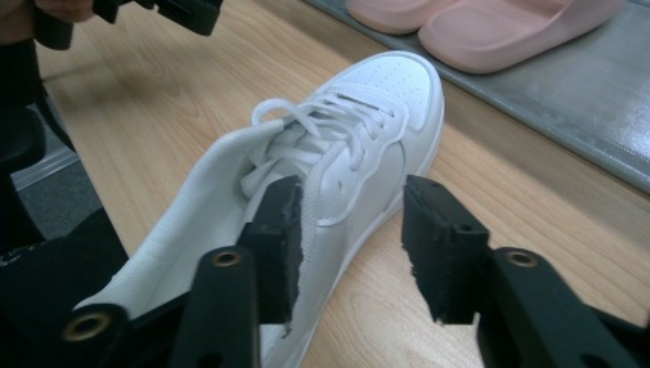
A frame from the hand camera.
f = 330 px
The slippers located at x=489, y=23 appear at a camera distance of 30.6 cm.
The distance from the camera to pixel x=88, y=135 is 29.8 cm.
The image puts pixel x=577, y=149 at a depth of 25.3 cm.
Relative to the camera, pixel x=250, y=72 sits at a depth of 33.6 cm.
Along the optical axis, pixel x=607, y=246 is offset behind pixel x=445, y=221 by 13.5 cm.
